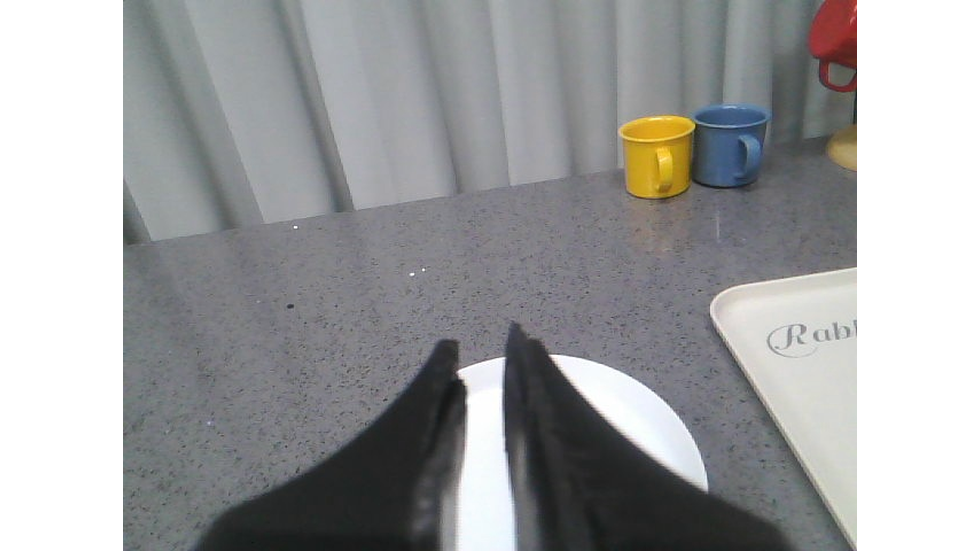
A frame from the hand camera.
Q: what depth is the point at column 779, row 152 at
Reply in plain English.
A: I'd estimate 0.665 meters.
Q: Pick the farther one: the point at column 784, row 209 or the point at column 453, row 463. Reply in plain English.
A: the point at column 784, row 209
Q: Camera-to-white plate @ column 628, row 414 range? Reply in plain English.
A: Around 0.334 meters.
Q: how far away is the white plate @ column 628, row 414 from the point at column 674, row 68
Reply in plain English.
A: approx 0.446 meters
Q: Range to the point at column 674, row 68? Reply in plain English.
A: 0.638 meters or so.
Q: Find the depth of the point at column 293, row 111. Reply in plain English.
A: Around 0.652 meters.
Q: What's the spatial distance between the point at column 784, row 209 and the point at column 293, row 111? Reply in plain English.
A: Roughly 0.534 meters.
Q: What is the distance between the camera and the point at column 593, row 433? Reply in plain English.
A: Roughly 0.081 meters.
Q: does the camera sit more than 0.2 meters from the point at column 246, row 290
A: yep
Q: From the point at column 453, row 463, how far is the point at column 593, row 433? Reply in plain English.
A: approx 0.026 meters
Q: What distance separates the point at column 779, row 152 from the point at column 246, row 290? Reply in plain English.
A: 0.611 meters
